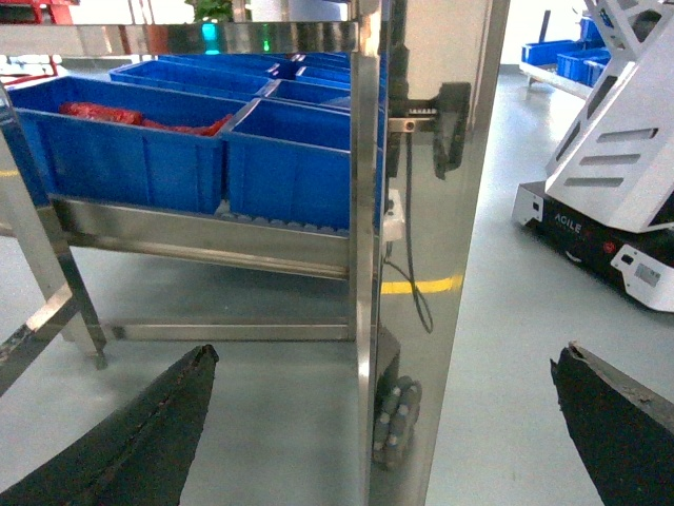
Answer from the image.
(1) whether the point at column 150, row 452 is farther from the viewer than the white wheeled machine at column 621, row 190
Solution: No.
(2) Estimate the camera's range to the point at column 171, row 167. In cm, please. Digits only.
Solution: 83.2
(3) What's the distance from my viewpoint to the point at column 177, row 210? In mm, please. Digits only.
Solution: 864
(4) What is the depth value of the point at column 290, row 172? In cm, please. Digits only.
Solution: 84.4
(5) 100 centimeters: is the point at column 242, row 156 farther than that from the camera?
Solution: No.
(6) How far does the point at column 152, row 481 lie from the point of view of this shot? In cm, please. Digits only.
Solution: 7.8
